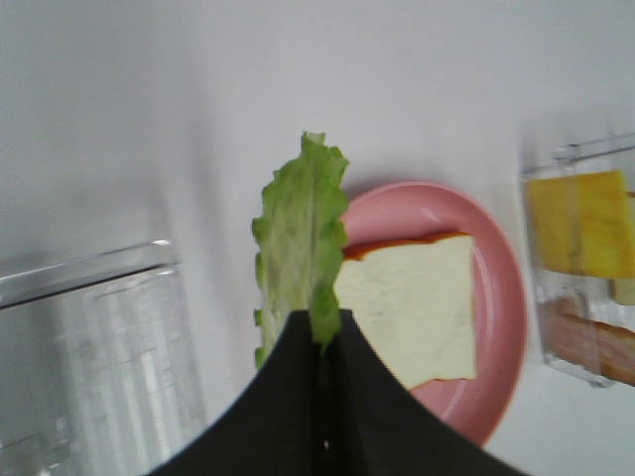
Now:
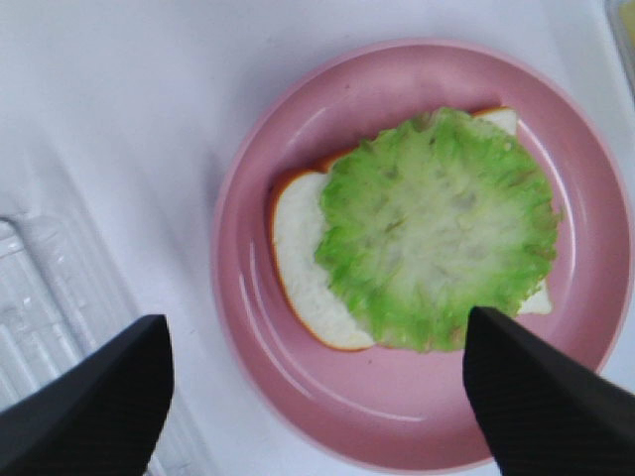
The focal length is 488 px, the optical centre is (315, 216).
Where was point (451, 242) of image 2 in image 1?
[433, 321]
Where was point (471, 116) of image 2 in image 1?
[452, 237]
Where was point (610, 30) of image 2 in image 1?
[518, 194]
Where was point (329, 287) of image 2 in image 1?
hidden
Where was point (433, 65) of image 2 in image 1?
[430, 200]
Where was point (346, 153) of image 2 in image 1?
[375, 249]
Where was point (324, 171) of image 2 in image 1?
[361, 260]
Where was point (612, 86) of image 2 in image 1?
[516, 229]
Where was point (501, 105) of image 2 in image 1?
[462, 232]
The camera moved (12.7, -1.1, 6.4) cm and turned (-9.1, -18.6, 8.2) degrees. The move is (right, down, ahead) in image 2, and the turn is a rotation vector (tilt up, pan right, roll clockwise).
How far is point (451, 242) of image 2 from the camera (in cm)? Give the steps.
In image 1: (433, 321)
Lens distortion: small
With the camera's turn undone = (433, 321) rotated by (9.1, 18.6, -8.2) degrees = (628, 219)
Shift in x = 628 - 451 = 177 px
Pixels from centre = 628 - 315 = 313 px
Depth = (focal length · move right - pixels from centre · move ahead) / shift = (488 · 12.7 - 313 · 6.4) / 177 = (6197.6 - 2003.2) / 177 = 4194.4 / 177 = 23.7 cm
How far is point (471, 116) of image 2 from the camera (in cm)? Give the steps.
In image 1: (452, 237)
Lens distortion: small
With the camera's turn undone = (452, 237) rotated by (9.1, 18.6, -8.2) degrees = (646, 120)
Shift in x = 646 - 471 = 175 px
Pixels from centre = 646 - 315 = 331 px
Depth = (focal length · move right - pixels from centre · move ahead) / shift = (488 · 12.7 - 331 · 6.4) / 175 = (6197.6 - 2118.4) / 175 = 4079.2 / 175 = 23.3 cm
